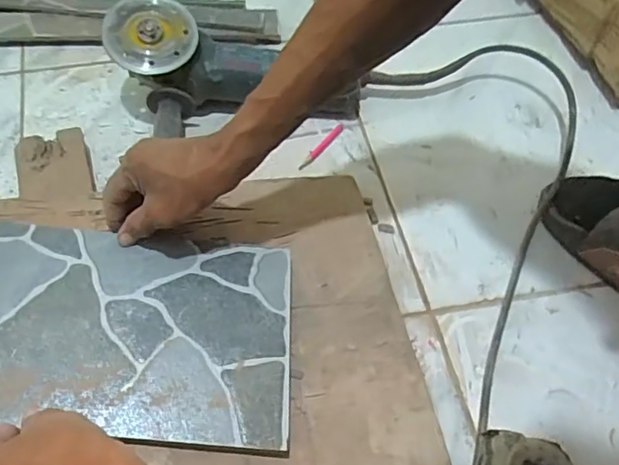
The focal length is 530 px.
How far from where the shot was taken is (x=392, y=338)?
19.73 inches

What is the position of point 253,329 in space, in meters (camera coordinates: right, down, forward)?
(-0.048, 0.083, 0.446)

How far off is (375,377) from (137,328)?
213 millimetres

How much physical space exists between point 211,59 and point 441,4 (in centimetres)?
28.6

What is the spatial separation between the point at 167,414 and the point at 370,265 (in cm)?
24.8

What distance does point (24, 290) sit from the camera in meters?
0.42

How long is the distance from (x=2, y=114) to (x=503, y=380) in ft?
2.01

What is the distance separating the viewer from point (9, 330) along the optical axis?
0.40 m

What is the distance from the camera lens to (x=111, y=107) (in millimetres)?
620

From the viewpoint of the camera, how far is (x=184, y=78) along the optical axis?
57.4cm

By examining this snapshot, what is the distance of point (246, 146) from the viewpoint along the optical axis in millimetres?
402

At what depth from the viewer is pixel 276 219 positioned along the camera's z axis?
54.1cm

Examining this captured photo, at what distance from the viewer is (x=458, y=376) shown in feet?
1.68

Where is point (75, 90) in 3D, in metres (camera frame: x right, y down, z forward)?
(-0.286, -0.174, 0.629)

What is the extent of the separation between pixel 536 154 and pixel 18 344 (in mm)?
585

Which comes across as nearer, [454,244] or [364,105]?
[454,244]

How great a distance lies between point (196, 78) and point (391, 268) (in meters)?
0.29

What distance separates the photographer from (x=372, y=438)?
44.1cm

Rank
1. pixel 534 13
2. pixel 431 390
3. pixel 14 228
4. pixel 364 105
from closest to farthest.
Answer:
pixel 14 228 < pixel 431 390 < pixel 364 105 < pixel 534 13

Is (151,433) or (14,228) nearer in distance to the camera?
(151,433)

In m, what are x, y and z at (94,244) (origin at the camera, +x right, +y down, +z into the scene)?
(-0.192, 0.010, 0.453)

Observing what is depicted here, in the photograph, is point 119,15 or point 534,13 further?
point 534,13

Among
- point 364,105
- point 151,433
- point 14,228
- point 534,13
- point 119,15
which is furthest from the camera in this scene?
point 534,13
